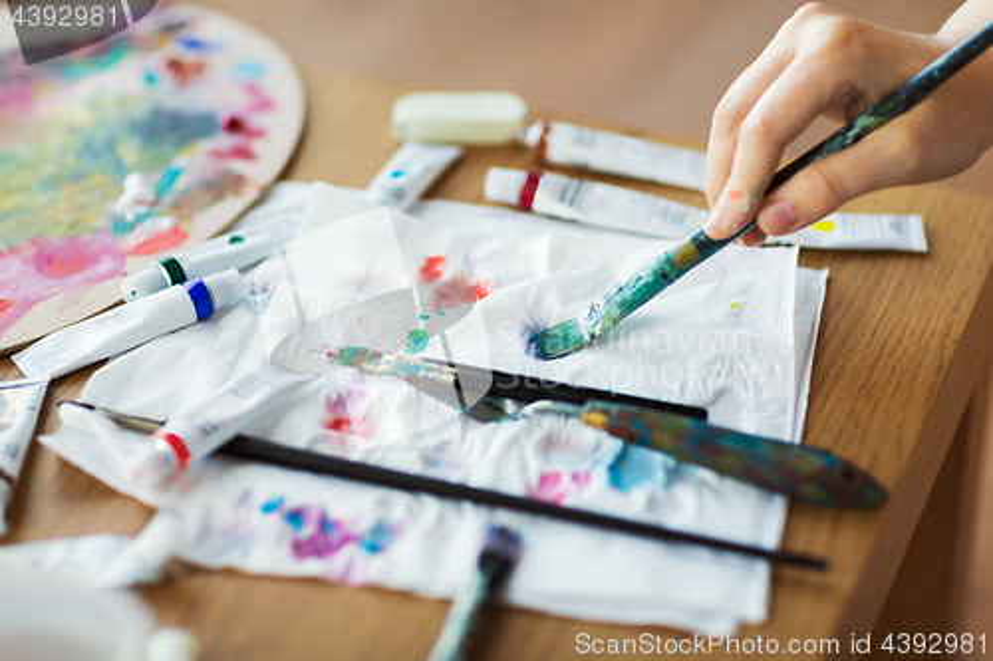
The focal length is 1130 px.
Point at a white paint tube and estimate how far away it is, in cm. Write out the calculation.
Location: (682, 215)
Edges: (483, 191), (924, 243)
Size in the image = √((924 − 483)² + (243 − 191)²) = 444 px
Real size ≈ 22.5 cm
Distance from the camera = focal length × real size / size in the image = 1130 × 22.5 / 444 = 57.3 cm
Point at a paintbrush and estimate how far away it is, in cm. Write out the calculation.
Location: (453, 491)
Edges: (66, 401), (823, 568)
Size in the image = √((823 − 66)² + (568 − 401)²) = 775 px
Real size ≈ 29.6 cm
Distance from the camera = focal length × real size / size in the image = 1130 × 29.6 / 775 = 43.2 cm
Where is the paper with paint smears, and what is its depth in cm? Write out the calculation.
Location: (501, 453)
Edges: (42, 441), (799, 411)
Size in the image = √((799 − 42)² + (441 − 411)²) = 758 px
Real size ≈ 29.3 cm
Distance from the camera = focal length × real size / size in the image = 1130 × 29.3 / 758 = 43.7 cm
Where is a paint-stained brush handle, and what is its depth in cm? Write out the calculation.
Location: (741, 457)
Edges: (582, 413), (884, 497)
Size in the image = √((884 − 582)² + (497 − 413)²) = 313 px
Real size ≈ 11.6 cm
Distance from the camera = focal length × real size / size in the image = 1130 × 11.6 / 313 = 41.9 cm
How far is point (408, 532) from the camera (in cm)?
41.3
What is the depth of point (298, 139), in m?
0.631
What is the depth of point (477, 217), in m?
0.580
